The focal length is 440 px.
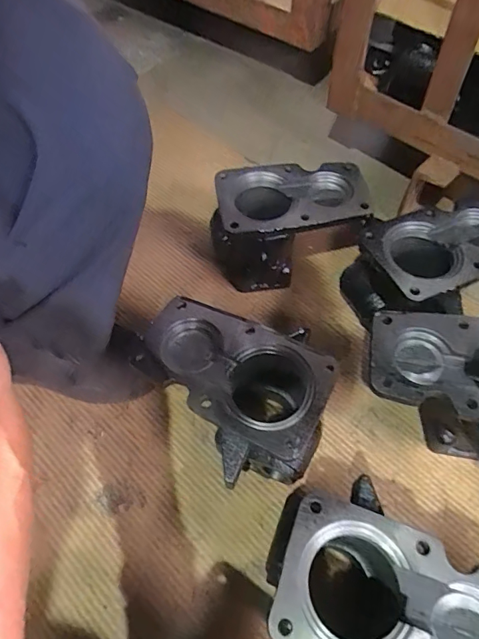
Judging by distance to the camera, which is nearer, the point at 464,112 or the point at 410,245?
the point at 410,245

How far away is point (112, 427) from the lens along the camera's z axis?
20.45 inches

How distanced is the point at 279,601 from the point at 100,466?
0.26 m

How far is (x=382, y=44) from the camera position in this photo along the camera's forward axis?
625 millimetres

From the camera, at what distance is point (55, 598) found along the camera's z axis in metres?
0.43

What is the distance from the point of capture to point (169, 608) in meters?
0.43

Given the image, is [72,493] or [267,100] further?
[267,100]

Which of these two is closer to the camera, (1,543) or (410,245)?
(1,543)

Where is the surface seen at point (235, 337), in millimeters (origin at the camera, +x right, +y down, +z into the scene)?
(-4, 18, 435)

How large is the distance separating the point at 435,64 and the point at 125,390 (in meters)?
0.56

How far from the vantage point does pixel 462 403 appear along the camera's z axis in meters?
0.40

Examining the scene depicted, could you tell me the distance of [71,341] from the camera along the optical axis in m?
0.45

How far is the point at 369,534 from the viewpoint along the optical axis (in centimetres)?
34.8

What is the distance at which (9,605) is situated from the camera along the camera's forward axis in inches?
9.27

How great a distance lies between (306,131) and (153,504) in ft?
2.25

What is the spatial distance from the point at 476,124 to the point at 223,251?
38.4 cm

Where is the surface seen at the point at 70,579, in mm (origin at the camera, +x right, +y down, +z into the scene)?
(-168, 258, 438)

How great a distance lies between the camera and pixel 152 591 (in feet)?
1.43

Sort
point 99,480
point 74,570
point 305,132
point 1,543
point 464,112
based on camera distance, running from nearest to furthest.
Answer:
point 1,543 → point 74,570 → point 99,480 → point 464,112 → point 305,132

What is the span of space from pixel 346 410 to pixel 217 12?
0.75 m

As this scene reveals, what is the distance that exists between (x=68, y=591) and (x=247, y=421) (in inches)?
9.77

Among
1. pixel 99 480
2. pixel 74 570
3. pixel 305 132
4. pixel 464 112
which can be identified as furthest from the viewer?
pixel 305 132

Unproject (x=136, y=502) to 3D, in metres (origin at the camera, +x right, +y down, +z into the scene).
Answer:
(-0.111, 0.197, 0.477)
